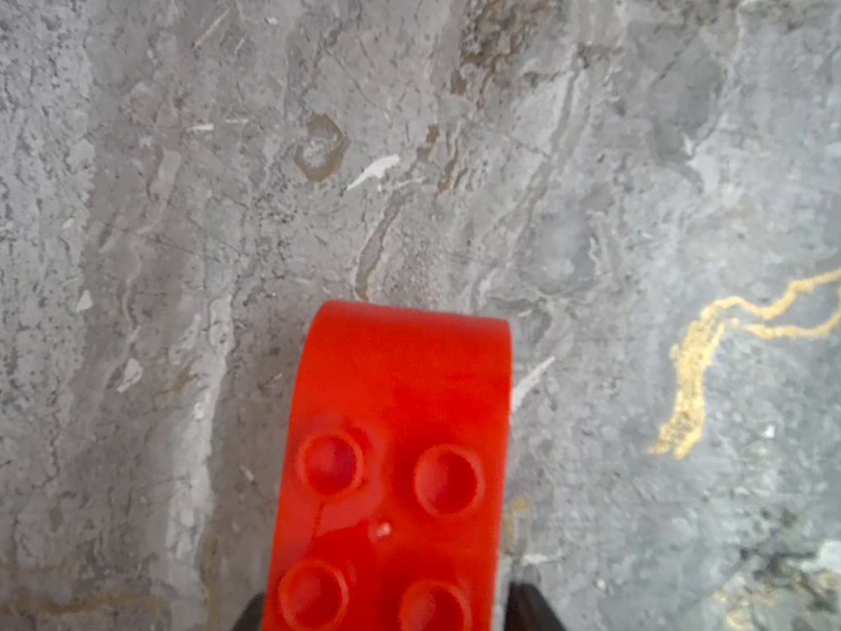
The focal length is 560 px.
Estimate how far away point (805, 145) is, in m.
0.117
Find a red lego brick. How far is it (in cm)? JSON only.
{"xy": [390, 506], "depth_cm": 7.5}
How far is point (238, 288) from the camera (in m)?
0.123
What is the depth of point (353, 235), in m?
0.122
